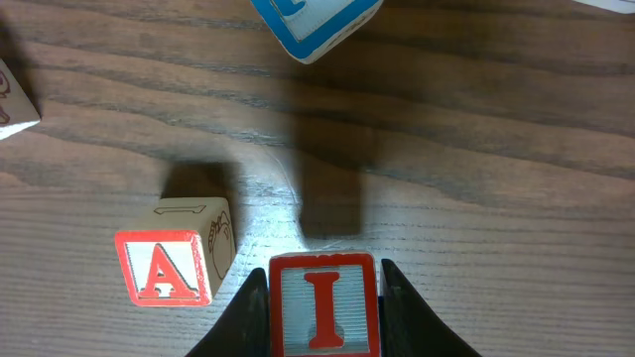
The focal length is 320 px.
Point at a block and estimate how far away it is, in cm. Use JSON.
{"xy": [175, 246], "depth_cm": 10.4}
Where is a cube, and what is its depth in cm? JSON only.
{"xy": [312, 24], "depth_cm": 8.2}
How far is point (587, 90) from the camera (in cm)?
11.1
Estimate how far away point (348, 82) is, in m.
0.12
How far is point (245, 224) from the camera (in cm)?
13.3
